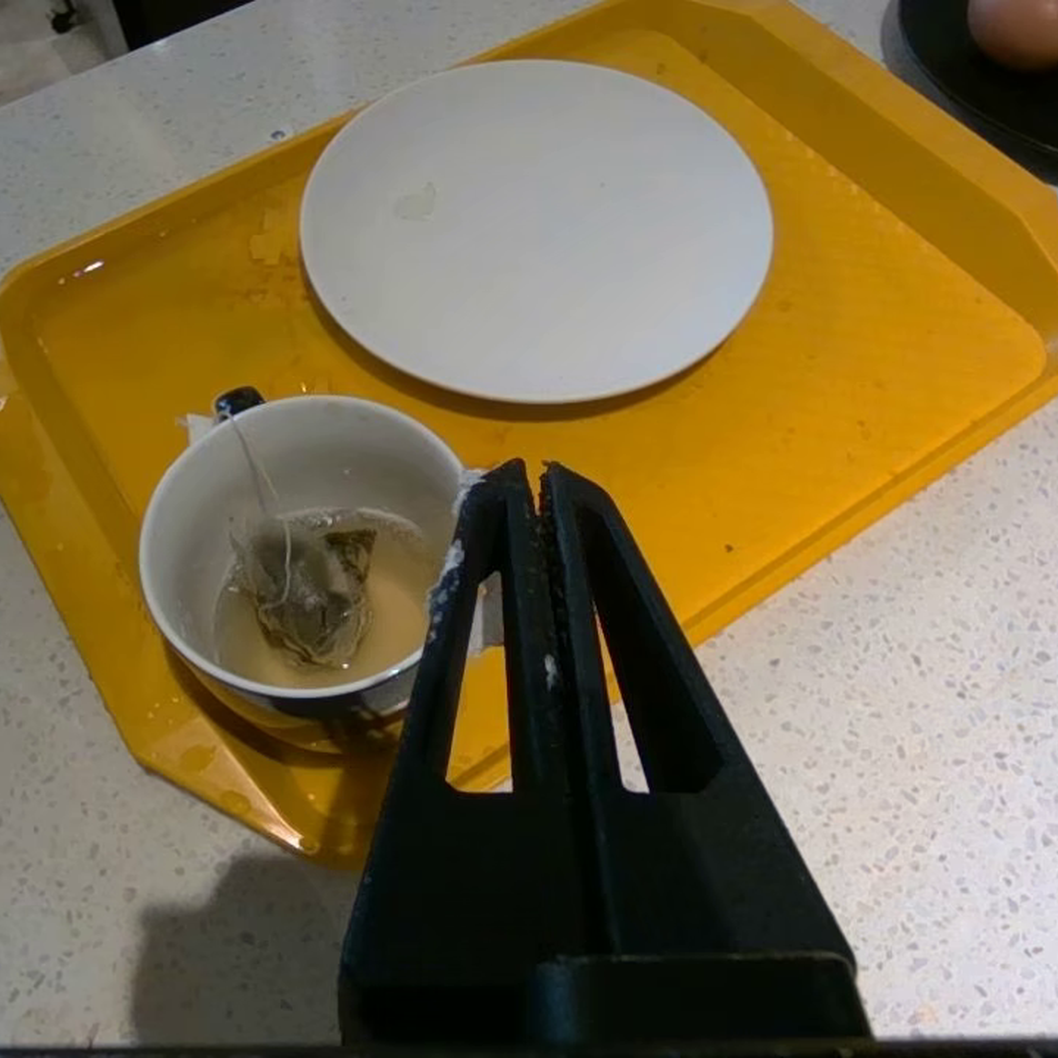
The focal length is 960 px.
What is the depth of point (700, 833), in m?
0.084
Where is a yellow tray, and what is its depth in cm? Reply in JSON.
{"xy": [919, 332], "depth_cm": 40.9}
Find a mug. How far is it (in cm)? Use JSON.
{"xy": [344, 450], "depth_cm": 28.6}
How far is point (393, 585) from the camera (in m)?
0.322
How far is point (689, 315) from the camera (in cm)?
39.9
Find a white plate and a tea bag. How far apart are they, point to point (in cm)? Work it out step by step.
White plate: at (540, 210), depth ≈ 43.3 cm
Tea bag: at (304, 563), depth ≈ 30.3 cm
Offset across the image ≈ 17.8 cm
Depth offset = 43.3 - 30.3 = 13.0 cm
Total distance = sqrt(offset across the image^2 + depth offset^2) = sqrt(17.8^2 + 13.0^2) = 22.0 cm
